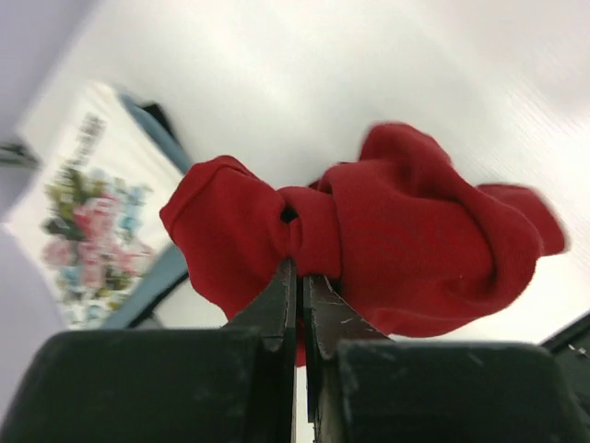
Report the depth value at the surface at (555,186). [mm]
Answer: roughly 354 millimeters
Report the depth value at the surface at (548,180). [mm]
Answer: roughly 355 millimeters
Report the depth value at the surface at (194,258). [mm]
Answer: roughly 160 millimeters
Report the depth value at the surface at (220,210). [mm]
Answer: roughly 161 millimeters
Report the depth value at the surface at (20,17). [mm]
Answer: roughly 476 millimeters
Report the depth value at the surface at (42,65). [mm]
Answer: roughly 541 millimeters
